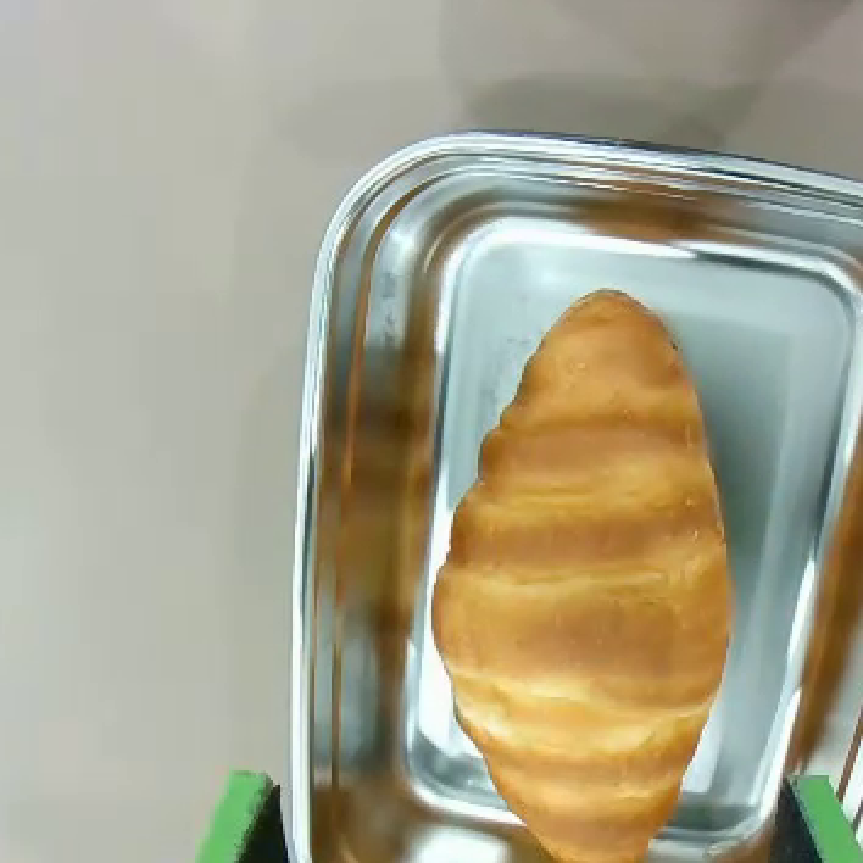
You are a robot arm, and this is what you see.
**Would the bread at <583, 578> go between two walls 90 millimeters apart?
1) Yes 2) No**
1)

**what depth is the rectangular steel airtight container at <352, 635> at
1) 552 millimeters 2) 200 millimeters 3) 332 millimeters 4) 918 millimeters**
2)

**Estimate depth: the bread at <583, 578>.
1) 282 millimeters 2) 183 millimeters 3) 433 millimeters**
2)

